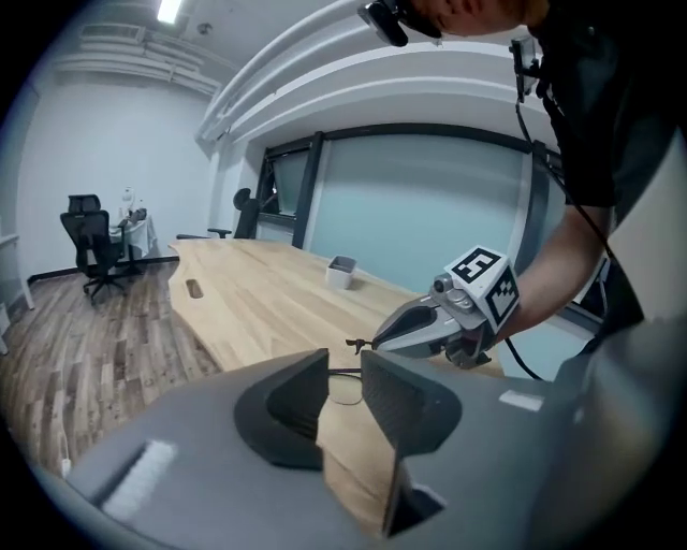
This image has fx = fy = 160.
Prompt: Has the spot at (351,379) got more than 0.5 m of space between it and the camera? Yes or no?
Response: No

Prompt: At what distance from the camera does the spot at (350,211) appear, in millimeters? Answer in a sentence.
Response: The spot at (350,211) appears at a camera distance of 1310 mm.

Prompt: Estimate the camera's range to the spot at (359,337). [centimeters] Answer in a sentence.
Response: The distance between the lens and the spot at (359,337) is 32.1 cm.

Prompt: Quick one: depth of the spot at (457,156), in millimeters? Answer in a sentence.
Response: Seen from the camera, the spot at (457,156) lies at a depth of 816 mm.

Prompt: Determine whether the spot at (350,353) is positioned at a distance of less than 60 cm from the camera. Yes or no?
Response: Yes

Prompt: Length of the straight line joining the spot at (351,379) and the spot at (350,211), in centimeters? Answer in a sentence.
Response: The distance separating the spot at (351,379) and the spot at (350,211) is roughly 128.5 cm.

